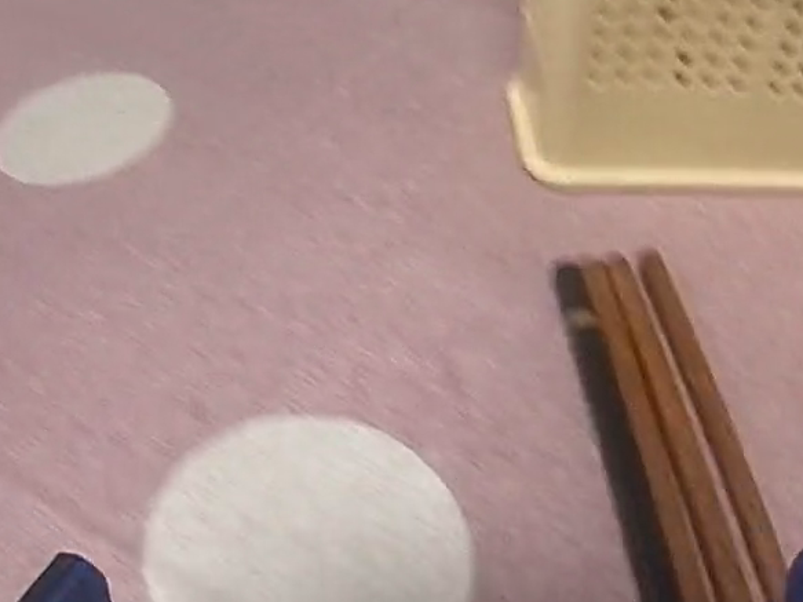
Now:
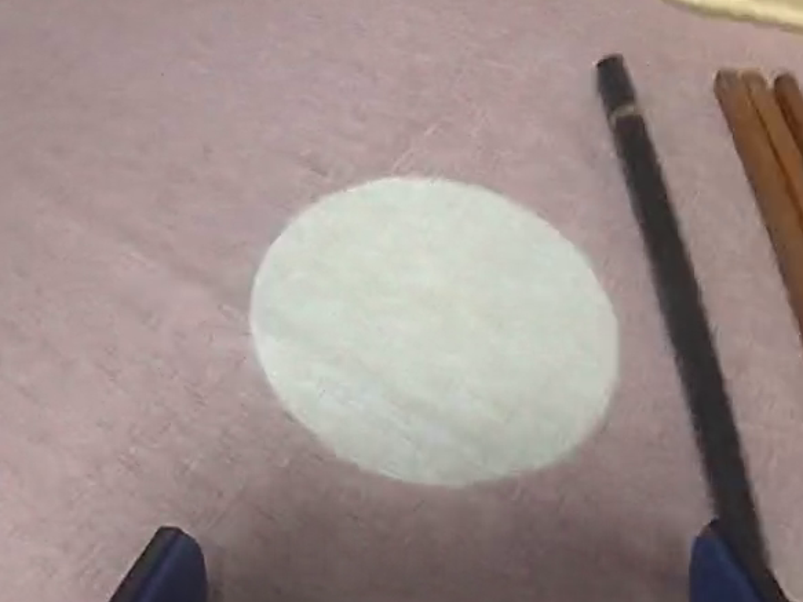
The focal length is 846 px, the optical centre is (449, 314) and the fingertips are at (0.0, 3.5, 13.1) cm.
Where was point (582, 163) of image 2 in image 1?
[444, 383]
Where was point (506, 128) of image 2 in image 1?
[373, 355]
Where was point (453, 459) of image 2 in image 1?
out of view
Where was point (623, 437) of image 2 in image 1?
out of view
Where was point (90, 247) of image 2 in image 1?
[11, 504]
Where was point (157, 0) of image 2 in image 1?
[60, 243]
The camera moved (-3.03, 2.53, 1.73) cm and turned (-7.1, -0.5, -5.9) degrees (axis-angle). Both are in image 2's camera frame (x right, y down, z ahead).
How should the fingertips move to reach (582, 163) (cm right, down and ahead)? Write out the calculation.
In image 1: (444, 383)
Lens distortion: small
With the camera's turn undone = (444, 383) rotated by (7.1, 0.5, 5.9) degrees = (450, 278)
Disparity in x = 450 - 582 = -132 px
Pixels from centre = 450 - 449 = 1 px
Depth = (focal length × move right - pixels from centre × move ahead) / disparity = (846 × (-3.03) - 1 × 1.73) / (-132) = (-2563.38 - 1.73) / (-132) = -2565.11 / (-132) = 19.4 cm
Right of the camera = (x - centre x) × depth / focal length = (582 - 449) × 19.4 / 846 = 3.0 cm
Down from the camera = (y - centre y) × depth / focal length = (163 - 314) × 19.4 / 846 = -3.5 cm
From the fingertips = (right, down, depth) - fingertips = (3.0, -3.5, 19.4) - (0.0, 3.5, 13.1) = (3.0, -7.0, 6.3) cm
Between the fingers? no
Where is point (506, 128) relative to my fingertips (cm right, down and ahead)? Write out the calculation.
In image 1: (373, 355)
Lens distortion: small
With the camera's turn undone = (373, 355) rotated by (7.1, 0.5, 5.9) degrees = (382, 243)
Disparity in x = 382 - 506 = -124 px
Pixels from centre = 382 - 449 = -67 px
Depth = (focal length × move right - pixels from centre × move ahead) / disparity = (846 × (-3.03) - (-67) × 1.73) / (-124) = (-2563.38 - (-115.91)) / (-124) = -2447.47 / (-124) = 19.7 cm
Right of the camera = (x - centre x) × depth / focal length = (506 - 449) × 19.7 / 846 = 1.3 cm
Down from the camera = (y - centre y) × depth / focal length = (128 - 314) × 19.7 / 846 = -4.3 cm
From the fingertips = (right, down, depth) - fingertips = (1.3, -4.3, 19.7) - (0.0, 3.5, 13.1) = (1.3, -7.8, 6.6) cm
Between the fingers? no
